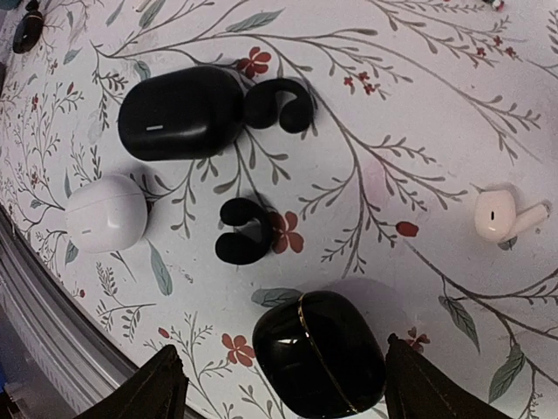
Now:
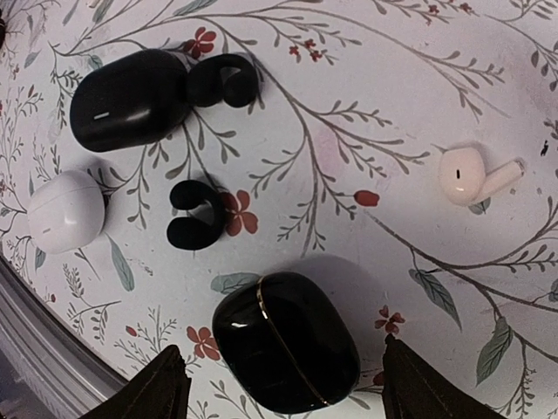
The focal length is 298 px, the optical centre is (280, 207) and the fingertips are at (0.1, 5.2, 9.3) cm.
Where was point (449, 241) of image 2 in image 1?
[477, 273]
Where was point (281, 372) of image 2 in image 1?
[317, 382]
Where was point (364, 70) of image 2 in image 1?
[414, 107]
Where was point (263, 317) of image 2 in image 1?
[303, 331]
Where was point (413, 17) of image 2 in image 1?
[462, 59]
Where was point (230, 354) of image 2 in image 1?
[268, 364]
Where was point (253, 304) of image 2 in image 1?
[294, 318]
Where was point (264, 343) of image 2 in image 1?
[302, 356]
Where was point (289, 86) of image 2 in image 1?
[342, 117]
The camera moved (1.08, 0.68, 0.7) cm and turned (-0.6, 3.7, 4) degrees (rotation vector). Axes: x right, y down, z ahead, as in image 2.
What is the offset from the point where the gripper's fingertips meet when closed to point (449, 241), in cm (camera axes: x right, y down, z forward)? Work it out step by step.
Same point in image 1: (477, 273)
Lens distortion: too large to triangulate
Depth by eye ≈ 8.8 cm
Right of the camera ≈ 5.6 cm
Down from the camera ≈ 1.1 cm
Offset = (right, down, depth) - fingertips = (5.6, 1.1, 8.8) - (0.1, 5.2, 9.3) = (5.5, -4.1, -0.5) cm
Would closing now pinch that exact spot? no
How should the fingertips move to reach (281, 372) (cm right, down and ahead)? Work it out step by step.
Same point in image 1: (317, 382)
Lens distortion: too large to triangulate
Depth by eye ≈ 7.7 cm
Right of the camera ≈ 0.0 cm
Down from the camera ≈ 4.7 cm
Offset = (right, down, depth) - fingertips = (0.0, 4.7, 7.7) - (0.1, 5.2, 9.3) = (-0.1, -0.5, -1.6) cm
Would closing now pinch that exact spot? maybe
